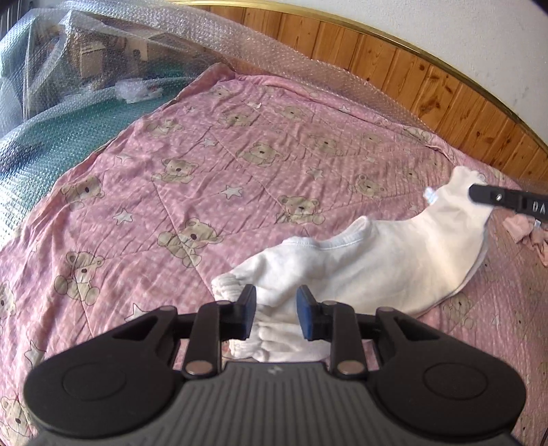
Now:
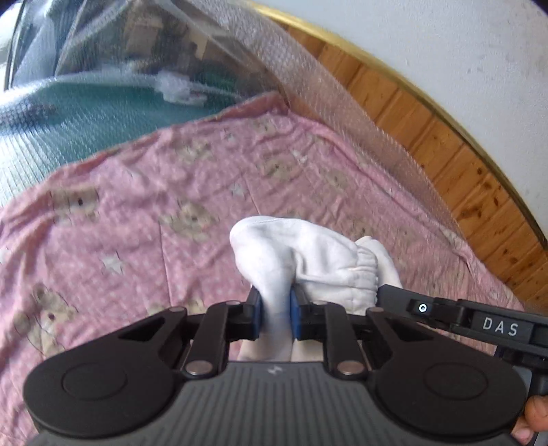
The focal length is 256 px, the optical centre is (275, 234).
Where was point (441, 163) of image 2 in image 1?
[384, 71]
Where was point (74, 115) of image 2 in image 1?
[58, 140]
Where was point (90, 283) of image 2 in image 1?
[110, 235]
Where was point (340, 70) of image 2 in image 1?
[266, 25]
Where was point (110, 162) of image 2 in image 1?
[101, 156]
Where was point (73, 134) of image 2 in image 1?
[63, 153]
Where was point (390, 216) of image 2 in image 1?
[351, 129]
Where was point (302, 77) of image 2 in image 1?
[234, 41]
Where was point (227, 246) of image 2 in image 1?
[209, 179]
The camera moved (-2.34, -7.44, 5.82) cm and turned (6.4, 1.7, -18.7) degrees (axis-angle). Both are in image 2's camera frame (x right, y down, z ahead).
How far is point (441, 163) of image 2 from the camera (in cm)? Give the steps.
Same point in image 1: (384, 71)
Lens distortion: too large to triangulate
Estimated depth ≈ 46.1 cm
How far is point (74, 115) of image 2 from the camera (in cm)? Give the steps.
Same point in image 1: (58, 140)
Lens distortion: too large to triangulate
Estimated depth ≈ 29.0 cm
